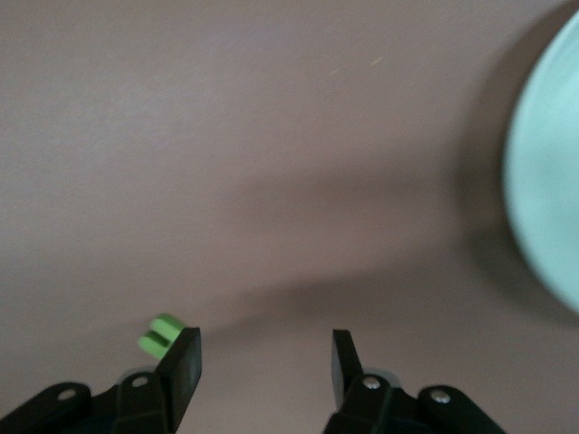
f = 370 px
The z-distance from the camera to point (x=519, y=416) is 0.239 m.
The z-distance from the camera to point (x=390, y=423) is 0.102 m.
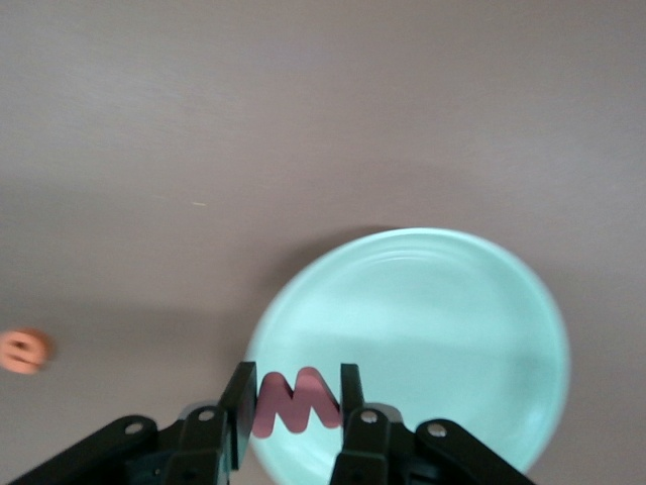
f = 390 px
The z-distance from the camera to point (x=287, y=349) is 0.242 m.
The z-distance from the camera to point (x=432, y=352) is 0.256 m.
